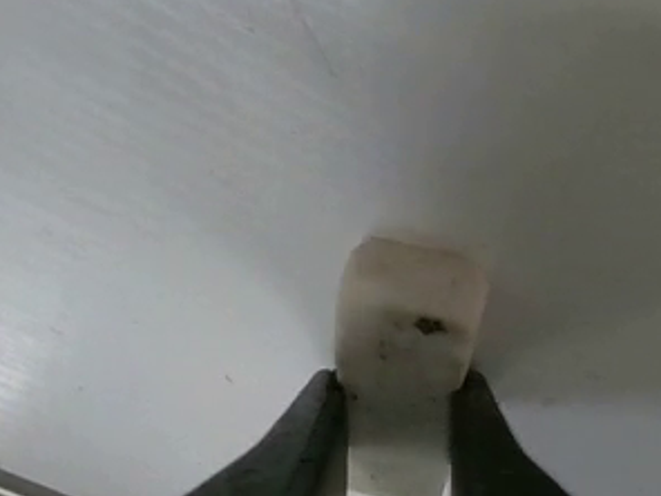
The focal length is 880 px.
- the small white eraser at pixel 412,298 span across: 19 mm
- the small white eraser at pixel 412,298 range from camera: 123 mm
